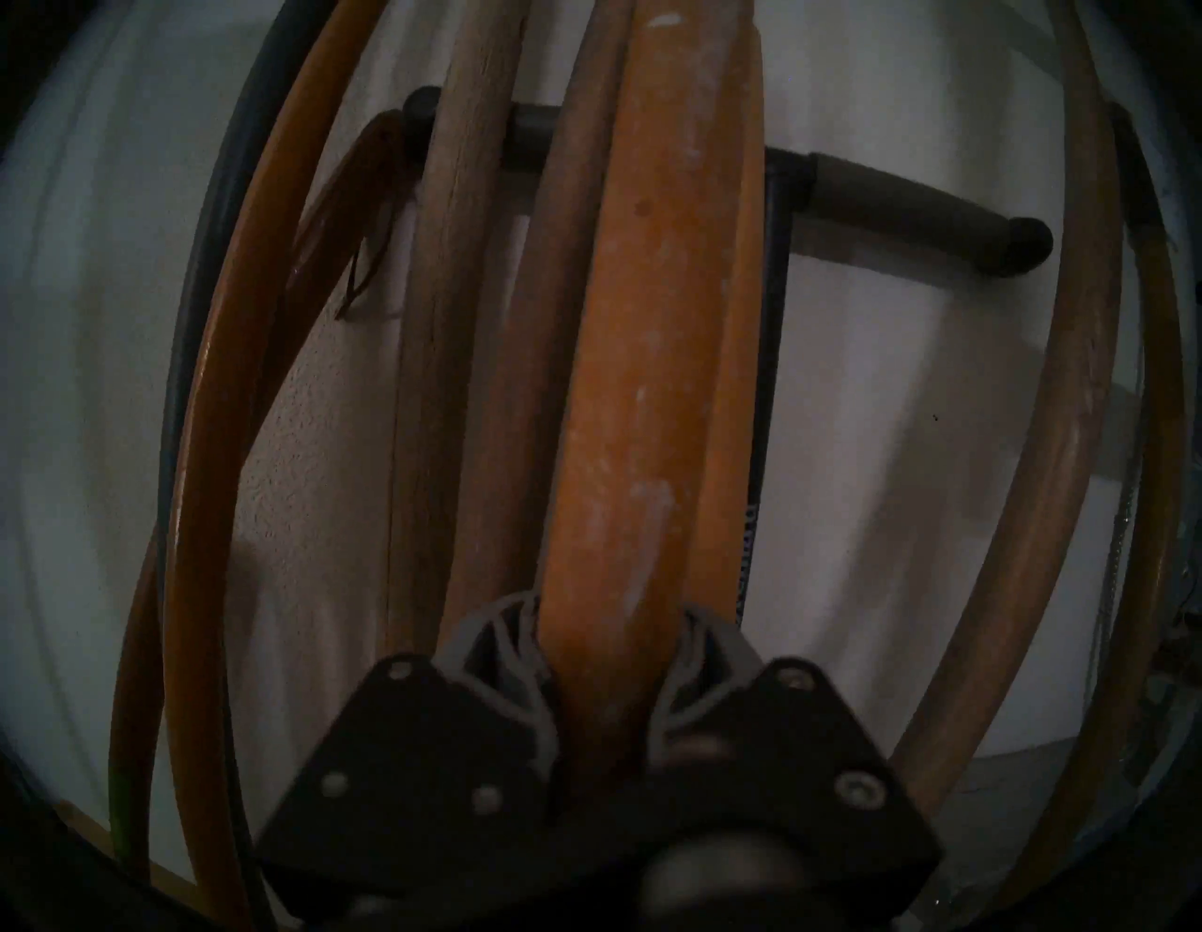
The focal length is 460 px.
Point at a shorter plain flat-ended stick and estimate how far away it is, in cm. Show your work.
Position in the image: (473, 108)
Edges: (402, 320), (474, 330)
Span in pixels = sqrt((474 - 402)**2 + (330 - 320)**2) = 73 px
Physical span ~ 3.0 cm
Depth = focal length * physical span / span in pixels = 460 * 3.0 / 73 = 18.9 cm
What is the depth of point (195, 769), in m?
0.13
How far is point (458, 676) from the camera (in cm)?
7.7
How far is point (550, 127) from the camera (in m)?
0.20
